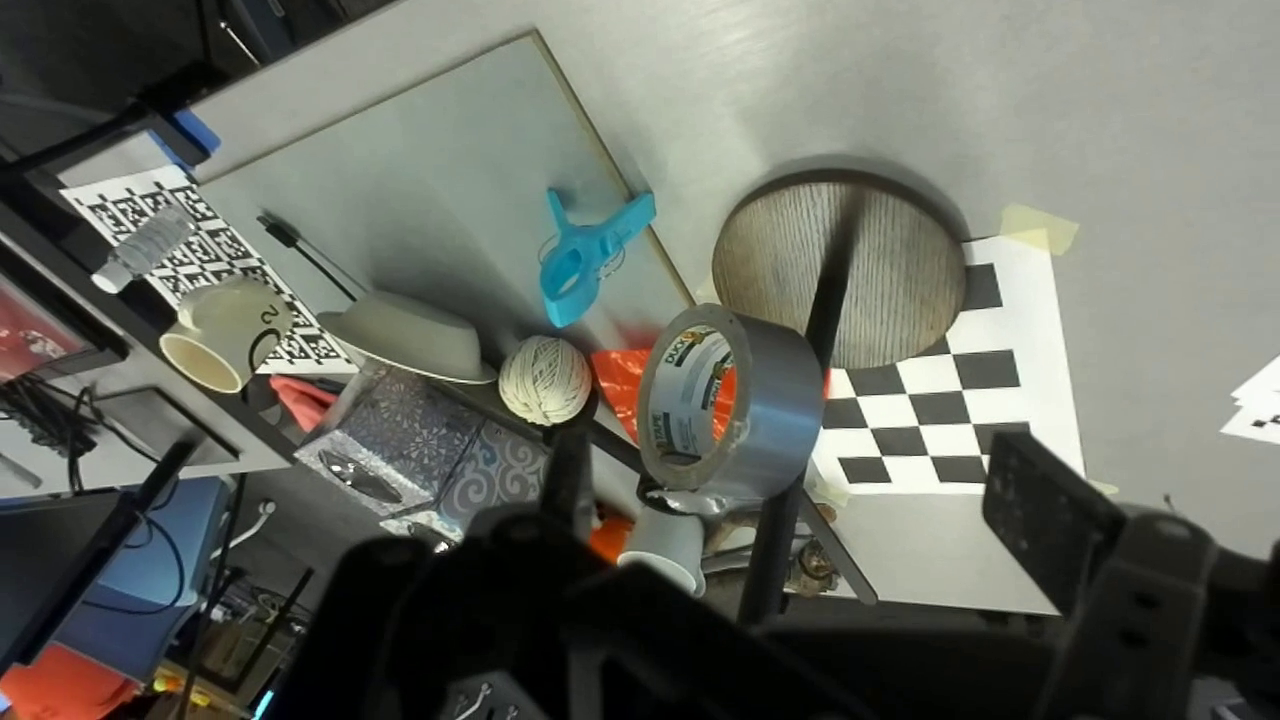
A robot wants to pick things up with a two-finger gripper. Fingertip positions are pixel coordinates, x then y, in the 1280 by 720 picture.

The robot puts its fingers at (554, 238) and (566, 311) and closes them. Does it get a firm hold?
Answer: Yes

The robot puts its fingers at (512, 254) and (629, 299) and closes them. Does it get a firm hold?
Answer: Yes

